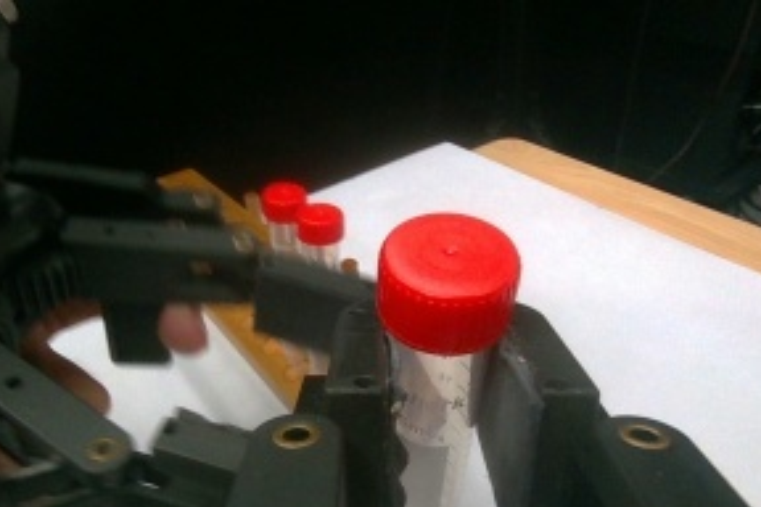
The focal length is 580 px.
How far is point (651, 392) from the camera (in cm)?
32.5
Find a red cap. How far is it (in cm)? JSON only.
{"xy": [447, 275], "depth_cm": 6.6}
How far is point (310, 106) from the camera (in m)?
1.21
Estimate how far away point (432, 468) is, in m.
0.09
